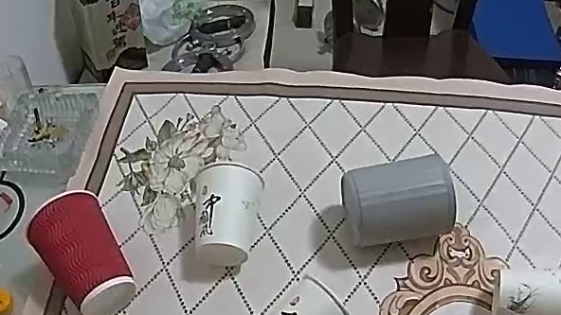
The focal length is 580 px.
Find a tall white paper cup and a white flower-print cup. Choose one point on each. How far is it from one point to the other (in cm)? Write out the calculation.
Tall white paper cup: at (225, 187), depth ≈ 56.8 cm
White flower-print cup: at (551, 303), depth ≈ 47.6 cm
Difference across the image ≈ 31.6 cm
Depth difference = 56.8 - 47.6 = 9.2 cm
Total distance = √(difference across the image² + depth difference²) = √(31.6² + 9.2²) = 32.9 cm
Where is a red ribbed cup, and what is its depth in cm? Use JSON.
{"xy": [72, 238], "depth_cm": 52.6}
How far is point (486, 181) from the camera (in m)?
0.635
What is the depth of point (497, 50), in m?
1.553
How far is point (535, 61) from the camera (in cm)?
154.8
